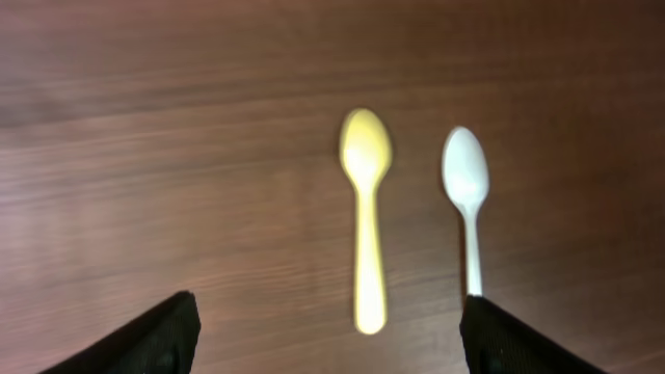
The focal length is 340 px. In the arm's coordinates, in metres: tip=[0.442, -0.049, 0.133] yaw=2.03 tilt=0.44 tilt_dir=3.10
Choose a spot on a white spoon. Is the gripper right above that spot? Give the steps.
White spoon: pixel (464, 175)
Going straight down, the gripper lands at: (285, 226)
Offset right in the image ≈ 0.133 m
Offset up in the image ≈ 0.036 m
Image right, in the arm's axes = (cos(yaw), sin(yaw)) = (cos(2.03), sin(2.03)) = (-0.443, 0.896)
Image up, in the arm's axes = (-sin(yaw), cos(yaw)) = (-0.896, -0.443)
Move = offset right × image right + offset up × image up = 0.133 × (-0.443, 0.896) + 0.036 × (-0.896, -0.443) = (-0.091, 0.103) m
New position = tip + move = (0.442, -0.049) + (-0.091, 0.103) = (0.351, 0.054) m
Distance to move = √((-0.091)² + 0.103²) = 0.137 m
Lined up (within 0.02 m)? 0.137 ≥ 0.02, so no
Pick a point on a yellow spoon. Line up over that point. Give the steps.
Yellow spoon: pixel (366, 152)
Going straight down, the gripper lands at: (285, 226)
Offset right in the image ≈ 0.054 m
Offset up in the image ≈ 0.051 m
Image right, in the arm's axes = (cos(yaw), sin(yaw)) = (cos(2.03), sin(2.03)) = (-0.443, 0.896)
Image up, in the arm's axes = (-sin(yaw), cos(yaw)) = (-0.896, -0.443)
Move = offset right × image right + offset up × image up = 0.054 × (-0.443, 0.896) + 0.051 × (-0.896, -0.443) = (-0.070, 0.026) m
New position = tip + move = (0.442, -0.049) + (-0.070, 0.026) = (0.372, -0.023) m
Distance to move = √((-0.070)² + 0.026²) = 0.075 m
Already lined up (within 0.02 m)? 0.075 ≥ 0.02, so no
